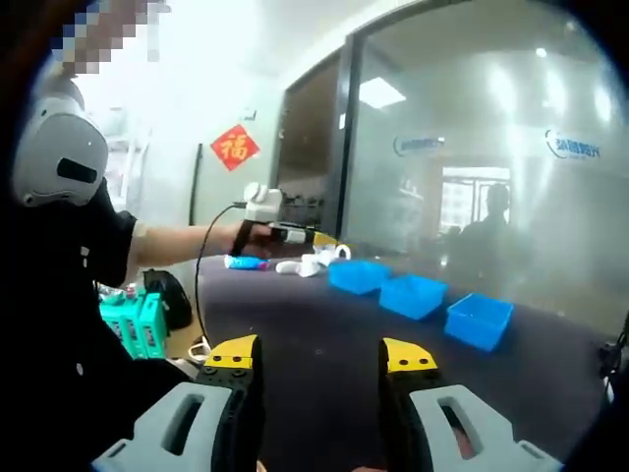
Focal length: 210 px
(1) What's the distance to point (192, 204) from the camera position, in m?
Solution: Roughly 1.466 meters
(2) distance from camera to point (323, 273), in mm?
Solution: Roughly 676 millimeters
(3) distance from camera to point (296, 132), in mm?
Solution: Roughly 1579 millimeters
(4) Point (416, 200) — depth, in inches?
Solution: Roughly 29.1 inches
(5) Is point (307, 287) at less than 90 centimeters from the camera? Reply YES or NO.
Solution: YES
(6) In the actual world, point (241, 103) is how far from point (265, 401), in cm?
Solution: Roughly 210.2 centimeters
